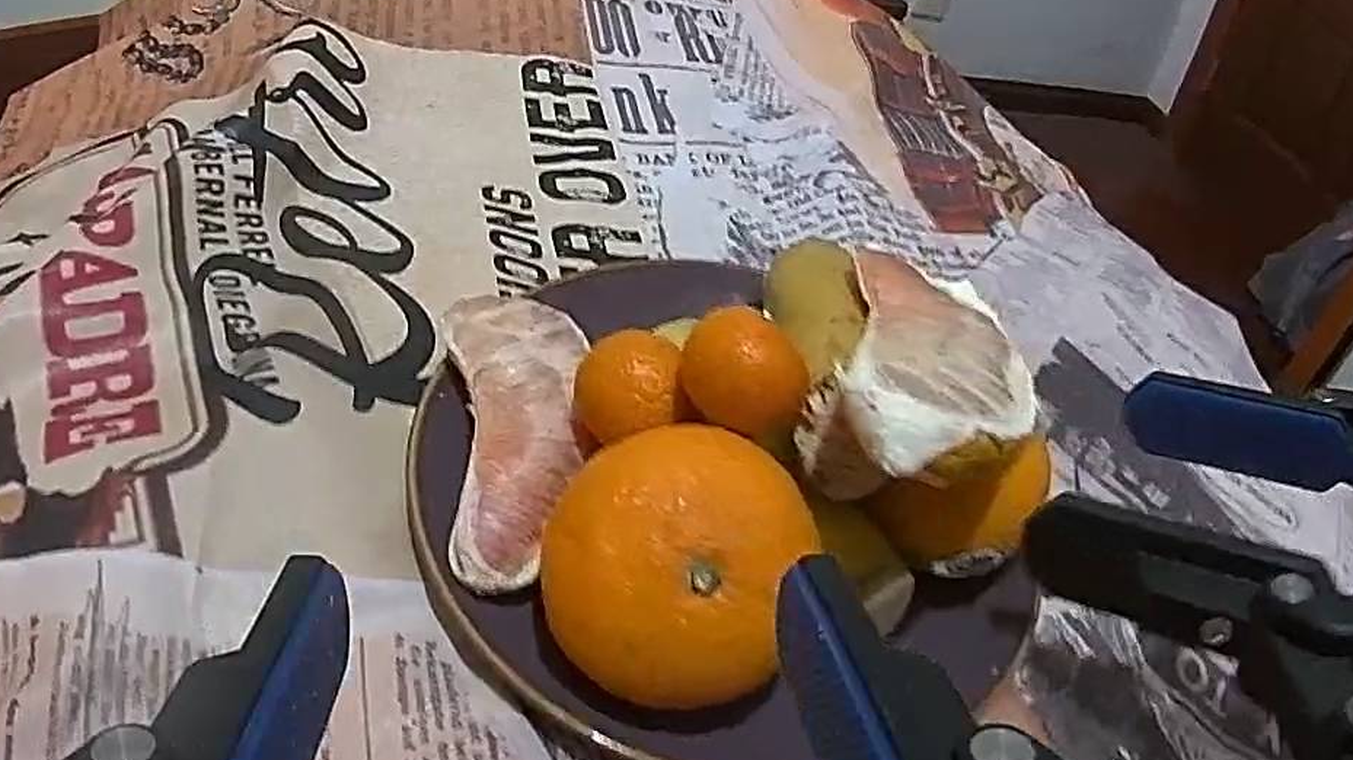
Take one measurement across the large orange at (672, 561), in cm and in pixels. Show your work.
Actual size ≈ 6.5 cm
Edges: (623, 699), (721, 429)
Size in pixels = √((721 − 623)² + (699 − 429)²) = 287 px
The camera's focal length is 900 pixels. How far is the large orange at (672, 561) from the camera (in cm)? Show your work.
Depth = focal length × actual size / size in pixels = 900 × 6.5 / 287 = 20.4 cm
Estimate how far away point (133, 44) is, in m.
0.503
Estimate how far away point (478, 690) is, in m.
0.210
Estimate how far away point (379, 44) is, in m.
0.459
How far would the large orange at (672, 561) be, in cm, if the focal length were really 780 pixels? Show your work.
Depth = focal length × actual size / size in pixels = 780 × 6.5 / 287 = 17.7 cm
